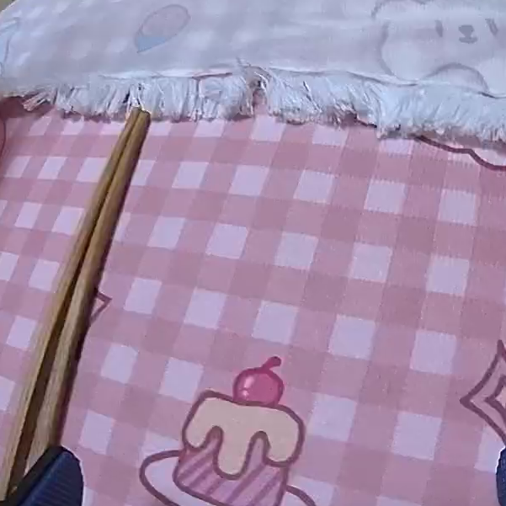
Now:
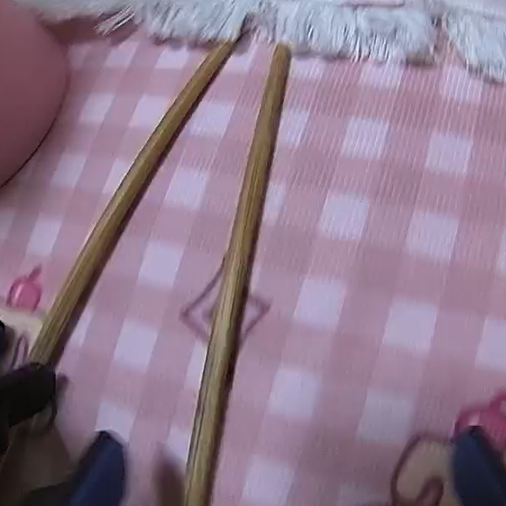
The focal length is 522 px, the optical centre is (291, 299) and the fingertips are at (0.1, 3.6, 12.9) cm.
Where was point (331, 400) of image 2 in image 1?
[143, 367]
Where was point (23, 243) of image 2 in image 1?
out of view
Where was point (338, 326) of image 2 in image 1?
[153, 311]
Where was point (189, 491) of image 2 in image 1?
[32, 436]
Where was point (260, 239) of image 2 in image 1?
[109, 253]
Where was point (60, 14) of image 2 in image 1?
out of view
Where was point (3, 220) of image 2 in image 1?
out of view
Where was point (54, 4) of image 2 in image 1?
out of view
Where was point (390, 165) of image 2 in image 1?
[204, 193]
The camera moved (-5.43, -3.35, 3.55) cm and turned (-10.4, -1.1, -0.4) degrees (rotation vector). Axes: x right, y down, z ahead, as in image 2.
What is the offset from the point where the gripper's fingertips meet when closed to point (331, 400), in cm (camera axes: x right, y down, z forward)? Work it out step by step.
In image 1: (143, 367)
Lens distortion: small
Corrected for the turn = (143, 367) rotated by (10.4, 1.1, 0.4) degrees = (155, 271)
Parallax in x = 155 − 331 = -176 px
Pixels from centre = 155 − 291 = -136 px
Depth = (focal length × move right − pixels from centre × move ahead) ÷ parallax = (522 × (-5.43) − (-136) × 3.55) ÷ (-176) = (-2834.46 − (-482.8)) ÷ (-176) = -2351.66 ÷ (-176) = 13.4 cm
Right of the camera = (x − centre x) × depth ÷ focal length = (331 − 291) × 13.4 ÷ 522 = 1.0 cm
Down from the camera = (y − centre y) × depth ÷ focal length = (400 − 299) × 13.4 ÷ 522 = 2.6 cm
Offset = (right, down, depth) − fingertips = (1.0, 2.6, 13.4) − (0.1, 3.6, 12.9) = (0.9, -1.0, 0.5) cm
Would closing now pinch that exact spot? maybe
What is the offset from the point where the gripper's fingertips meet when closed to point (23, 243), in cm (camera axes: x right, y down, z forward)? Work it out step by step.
In image 1: out of view, so can't triangulate
Depth ≈ 16.2 cm
Right of the camera ≈ -9.2 cm
Down from the camera ≈ -1.9 cm
Offset = (right, down, depth) − fingertips = (-9.2, -1.9, 16.2) − (0.1, 3.6, 12.9) = (-9.3, -5.5, 3.3) cm
Would closing now pinch that exact spot? no
